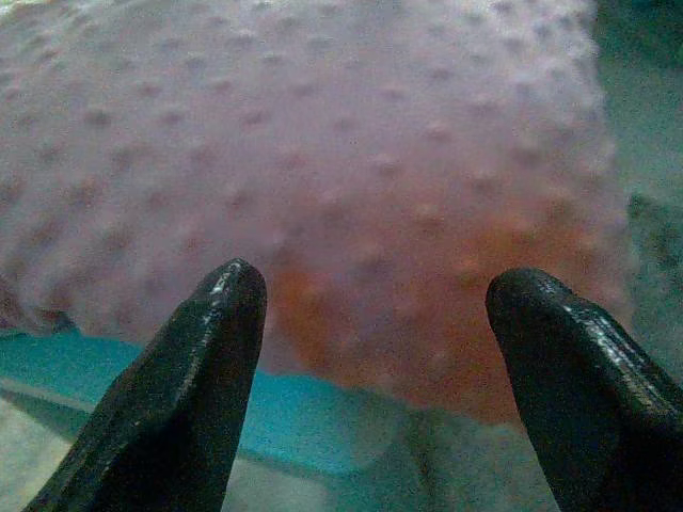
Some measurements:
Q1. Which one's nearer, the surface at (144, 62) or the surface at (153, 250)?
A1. the surface at (153, 250)

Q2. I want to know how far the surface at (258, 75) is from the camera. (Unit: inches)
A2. approx. 5.4 inches

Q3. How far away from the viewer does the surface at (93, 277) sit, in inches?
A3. approx. 5.1 inches

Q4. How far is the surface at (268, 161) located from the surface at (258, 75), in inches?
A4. approx. 1.3 inches

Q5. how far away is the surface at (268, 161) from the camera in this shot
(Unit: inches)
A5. approx. 4.9 inches

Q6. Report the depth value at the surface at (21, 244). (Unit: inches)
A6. approx. 5.2 inches

